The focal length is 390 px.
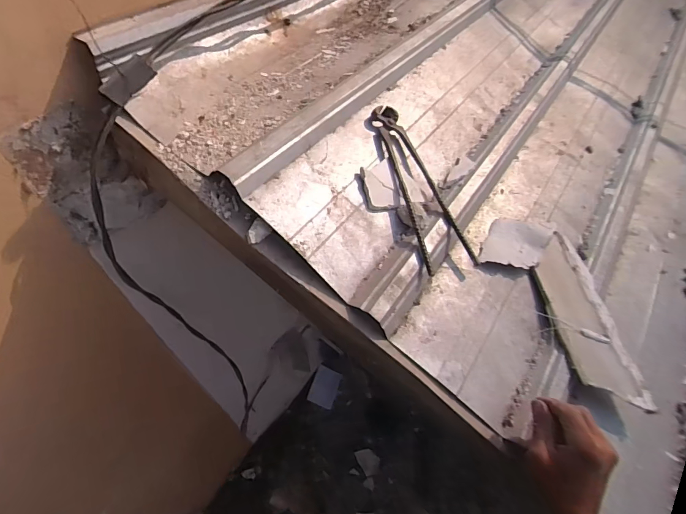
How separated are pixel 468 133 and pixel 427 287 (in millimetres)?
347

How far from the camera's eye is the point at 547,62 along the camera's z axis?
3.009ft

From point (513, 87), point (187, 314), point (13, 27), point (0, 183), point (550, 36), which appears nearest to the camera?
point (13, 27)

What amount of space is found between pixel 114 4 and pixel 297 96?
10.55 inches

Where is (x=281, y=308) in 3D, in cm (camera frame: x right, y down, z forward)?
(-27.9, 23.4, 178.2)

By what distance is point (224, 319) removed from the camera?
181.0 cm

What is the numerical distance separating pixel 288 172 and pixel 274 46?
29.3cm

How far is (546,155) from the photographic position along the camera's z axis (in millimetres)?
760

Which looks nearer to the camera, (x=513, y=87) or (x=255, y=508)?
(x=513, y=87)

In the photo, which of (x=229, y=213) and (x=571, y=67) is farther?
(x=571, y=67)

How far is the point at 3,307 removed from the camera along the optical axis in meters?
0.596

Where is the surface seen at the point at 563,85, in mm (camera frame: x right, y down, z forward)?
(501, -390, 893)

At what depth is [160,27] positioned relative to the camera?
0.543 meters

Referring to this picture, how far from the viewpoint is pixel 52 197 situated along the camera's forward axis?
57.9 centimetres

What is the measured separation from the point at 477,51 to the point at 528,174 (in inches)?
12.07

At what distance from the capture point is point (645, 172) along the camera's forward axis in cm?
78.8

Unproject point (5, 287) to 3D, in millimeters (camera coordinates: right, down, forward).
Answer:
(-502, 46, 584)

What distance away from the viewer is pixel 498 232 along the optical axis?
64.8cm

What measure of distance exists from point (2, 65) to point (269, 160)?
1.035 feet

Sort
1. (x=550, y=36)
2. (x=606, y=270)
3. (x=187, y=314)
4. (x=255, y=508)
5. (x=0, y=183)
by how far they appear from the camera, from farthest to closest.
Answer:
(x=255, y=508)
(x=187, y=314)
(x=550, y=36)
(x=606, y=270)
(x=0, y=183)

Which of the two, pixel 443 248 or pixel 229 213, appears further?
pixel 443 248

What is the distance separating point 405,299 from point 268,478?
2.320m

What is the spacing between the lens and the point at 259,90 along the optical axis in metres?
0.637
